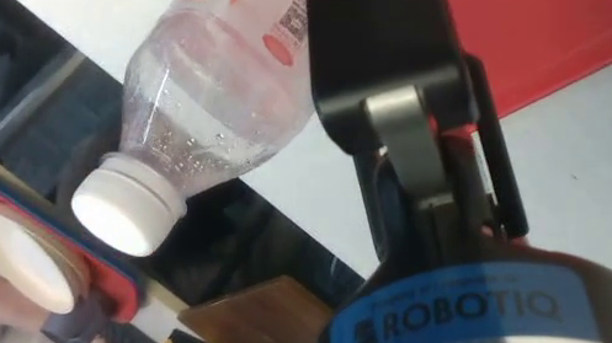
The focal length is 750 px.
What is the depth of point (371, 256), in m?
0.67
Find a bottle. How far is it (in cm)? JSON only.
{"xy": [216, 98], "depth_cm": 25.5}
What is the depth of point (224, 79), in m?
0.26
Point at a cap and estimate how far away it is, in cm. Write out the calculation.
Location: (126, 203)
Opposite edges: (88, 175), (167, 235)
Size in pixels = sqrt((167 - 88)^2 + (235 - 175)^2) = 99 px
Physical size ≈ 3.2 cm
Distance from the camera = focal length * physical size / size in pixels = 750 * 3.2 / 99 = 24.2 cm
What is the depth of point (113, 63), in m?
0.63
